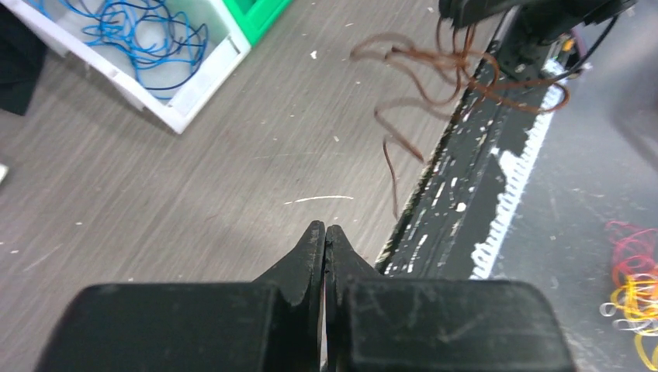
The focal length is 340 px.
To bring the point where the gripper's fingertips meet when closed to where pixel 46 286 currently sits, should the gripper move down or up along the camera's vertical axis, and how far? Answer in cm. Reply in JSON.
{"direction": "down", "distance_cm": 7.4}

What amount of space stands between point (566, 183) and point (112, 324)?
1.861 feet

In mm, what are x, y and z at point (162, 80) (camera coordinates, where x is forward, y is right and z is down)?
(354, -177, -115)

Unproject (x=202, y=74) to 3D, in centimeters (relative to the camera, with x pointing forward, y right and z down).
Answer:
(32.7, -12.3, -11.1)

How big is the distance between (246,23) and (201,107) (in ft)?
0.319

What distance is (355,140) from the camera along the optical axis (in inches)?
15.88

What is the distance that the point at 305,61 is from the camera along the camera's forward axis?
0.400 m

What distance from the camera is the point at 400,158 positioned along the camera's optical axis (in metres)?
0.415

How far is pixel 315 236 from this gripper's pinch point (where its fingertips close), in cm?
2.9

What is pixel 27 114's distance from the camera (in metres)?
0.322

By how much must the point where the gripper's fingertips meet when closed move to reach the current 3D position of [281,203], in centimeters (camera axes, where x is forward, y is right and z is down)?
(22.3, -5.0, -0.1)

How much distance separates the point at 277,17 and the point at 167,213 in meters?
0.259

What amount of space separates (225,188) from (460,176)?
0.291 meters

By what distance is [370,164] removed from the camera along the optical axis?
1.327 feet

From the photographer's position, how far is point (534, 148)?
0.466 meters

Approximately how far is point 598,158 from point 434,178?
28.0 centimetres

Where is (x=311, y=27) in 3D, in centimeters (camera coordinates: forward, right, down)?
(40.8, -2.1, -19.6)

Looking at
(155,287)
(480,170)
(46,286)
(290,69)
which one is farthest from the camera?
(480,170)

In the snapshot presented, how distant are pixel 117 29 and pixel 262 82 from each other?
0.153m

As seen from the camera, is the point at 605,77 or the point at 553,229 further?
the point at 605,77

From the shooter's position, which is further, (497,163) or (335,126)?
(497,163)

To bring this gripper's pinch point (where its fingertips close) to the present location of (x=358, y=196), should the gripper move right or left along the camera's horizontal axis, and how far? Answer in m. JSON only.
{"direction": "right", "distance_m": 0.038}

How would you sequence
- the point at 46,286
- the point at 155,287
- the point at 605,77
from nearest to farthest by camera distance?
the point at 155,287, the point at 46,286, the point at 605,77

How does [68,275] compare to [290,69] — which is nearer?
[68,275]

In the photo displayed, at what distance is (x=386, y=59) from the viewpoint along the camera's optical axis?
0.428 metres

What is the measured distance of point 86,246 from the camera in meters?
0.321

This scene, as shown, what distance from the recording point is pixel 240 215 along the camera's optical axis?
36.0cm
